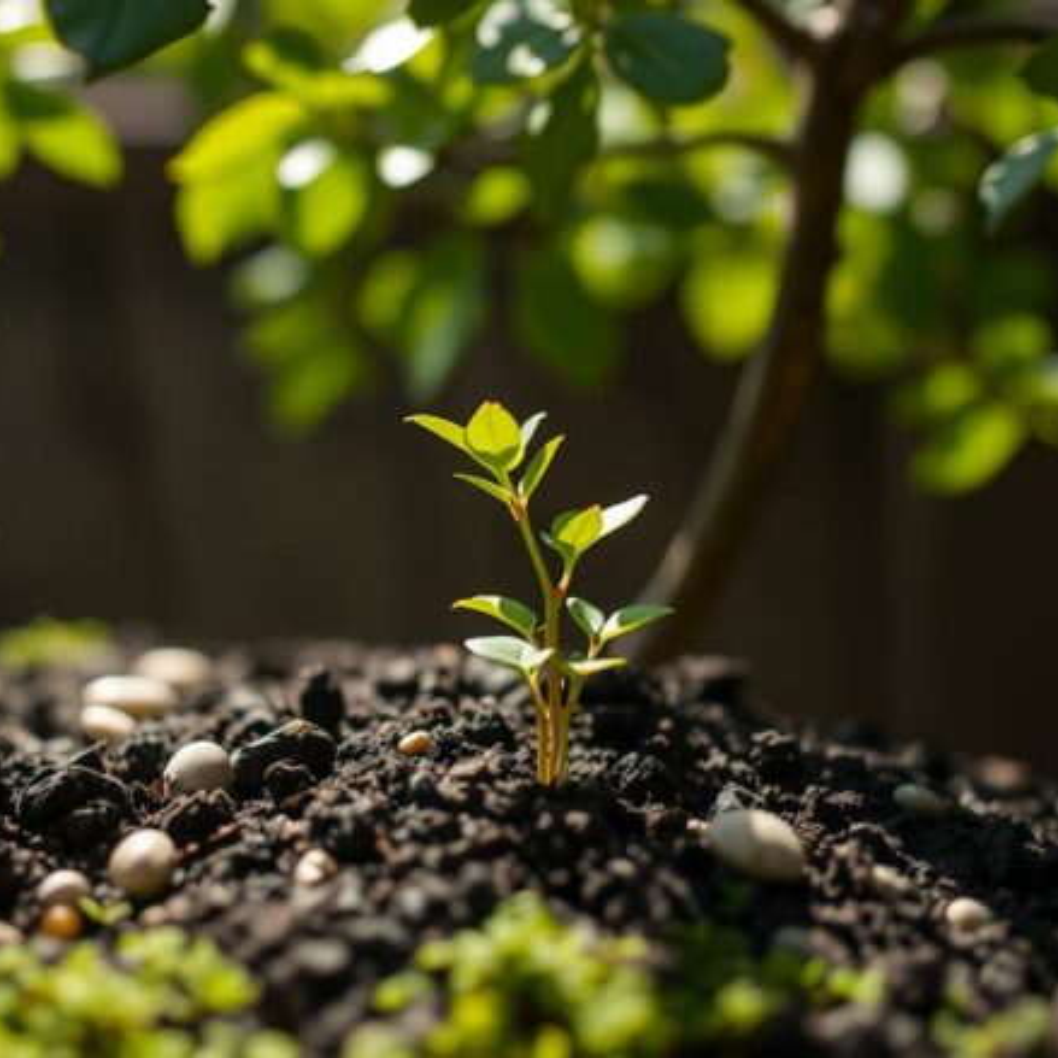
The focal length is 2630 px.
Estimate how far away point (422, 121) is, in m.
0.87
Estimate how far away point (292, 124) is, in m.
0.90
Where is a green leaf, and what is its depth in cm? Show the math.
Position in the image: (562, 140)
Endpoints: (538, 213), (586, 63)
Size in pixels = sqrt((586 - 538)^2 + (213 - 63)^2) = 157 px
Real size: about 4.6 cm
Depth = focal length * real size / size in pixels = 2630 * 4.6 / 157 = 77.1 cm
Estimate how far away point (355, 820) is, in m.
0.69
